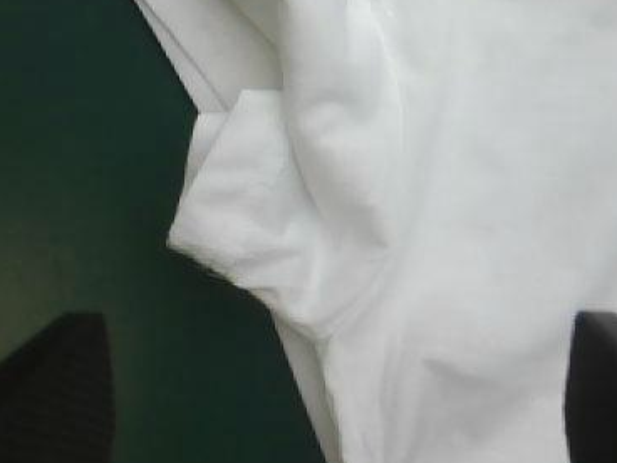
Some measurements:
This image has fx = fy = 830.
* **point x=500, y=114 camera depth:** 28.5 cm
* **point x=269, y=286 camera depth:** 27.9 cm
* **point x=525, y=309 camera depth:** 29.0 cm
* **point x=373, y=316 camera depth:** 29.1 cm
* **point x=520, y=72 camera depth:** 28.4 cm
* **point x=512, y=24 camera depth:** 28.3 cm
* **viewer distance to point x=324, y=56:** 27.1 cm
